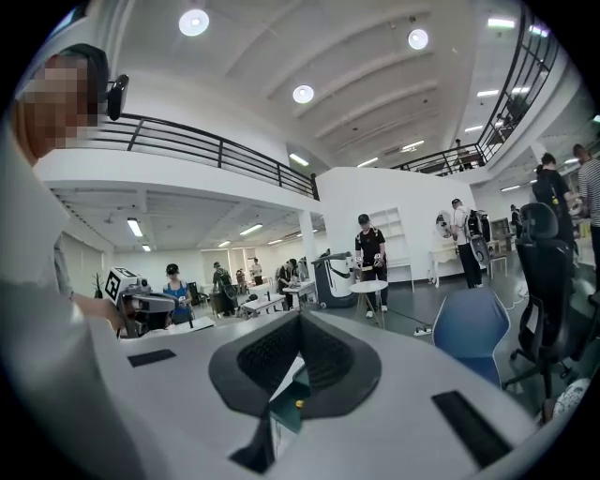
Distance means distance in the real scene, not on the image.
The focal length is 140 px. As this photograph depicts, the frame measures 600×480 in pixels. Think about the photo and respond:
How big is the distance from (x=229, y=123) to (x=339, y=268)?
13.574ft

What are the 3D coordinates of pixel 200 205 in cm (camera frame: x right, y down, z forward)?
(-218.3, -75.8, 262.5)

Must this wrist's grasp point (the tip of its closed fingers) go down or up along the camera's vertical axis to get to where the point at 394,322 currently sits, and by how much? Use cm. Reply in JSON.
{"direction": "down", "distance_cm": 111.3}

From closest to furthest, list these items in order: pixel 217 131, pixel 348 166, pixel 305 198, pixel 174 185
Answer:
1. pixel 174 185
2. pixel 217 131
3. pixel 305 198
4. pixel 348 166

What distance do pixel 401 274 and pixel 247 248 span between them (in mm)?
6251

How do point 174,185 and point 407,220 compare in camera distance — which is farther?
point 407,220

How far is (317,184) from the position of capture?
14.780ft

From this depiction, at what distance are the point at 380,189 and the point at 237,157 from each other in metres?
3.447

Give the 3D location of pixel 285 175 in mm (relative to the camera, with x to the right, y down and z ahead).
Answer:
(-452, -1834, 3758)

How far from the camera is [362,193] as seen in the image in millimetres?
3517

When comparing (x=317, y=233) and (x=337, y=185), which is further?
(x=317, y=233)

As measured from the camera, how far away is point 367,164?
7134 mm

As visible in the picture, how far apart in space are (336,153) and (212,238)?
6.994m

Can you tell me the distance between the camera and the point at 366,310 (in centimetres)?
224.9

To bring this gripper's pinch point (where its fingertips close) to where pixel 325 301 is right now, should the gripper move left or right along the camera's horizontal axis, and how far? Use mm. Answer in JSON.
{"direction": "right", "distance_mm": 506}

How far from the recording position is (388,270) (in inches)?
125.61

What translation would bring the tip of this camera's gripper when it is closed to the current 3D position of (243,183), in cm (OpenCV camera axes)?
(-105.5, -110.5, 226.5)

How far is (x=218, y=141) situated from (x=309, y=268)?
138.32 inches

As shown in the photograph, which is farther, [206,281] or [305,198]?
[206,281]

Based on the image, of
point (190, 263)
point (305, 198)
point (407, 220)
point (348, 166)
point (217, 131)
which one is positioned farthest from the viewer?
point (348, 166)

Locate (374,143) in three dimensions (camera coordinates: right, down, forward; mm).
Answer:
(3717, -4949, 5915)

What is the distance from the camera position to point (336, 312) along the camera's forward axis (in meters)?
2.436

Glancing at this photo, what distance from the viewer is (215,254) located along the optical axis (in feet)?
21.380

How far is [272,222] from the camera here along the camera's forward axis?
489.6 cm

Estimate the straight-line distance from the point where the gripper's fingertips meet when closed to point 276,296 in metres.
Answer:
2.785

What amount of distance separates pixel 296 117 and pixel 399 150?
5513 millimetres

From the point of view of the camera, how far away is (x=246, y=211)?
3.524m
